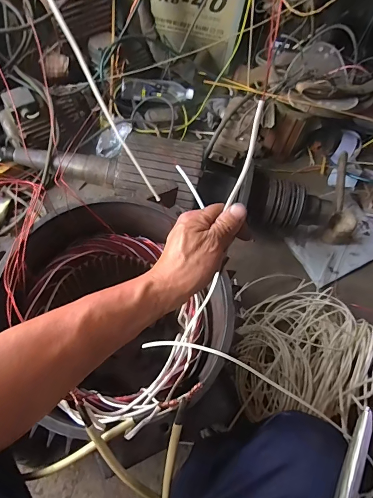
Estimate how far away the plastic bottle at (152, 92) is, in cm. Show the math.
Opposite edges: (120, 88), (194, 93)
Real size ≈ 24.9 cm
Apparent size = √((194 - 120)² + (93 - 88)²) = 74 px
Focal length ≈ 350 px
Distance from the camera = focal length × real size / apparent size = 350 × 24.9 / 74 = 117.8 cm
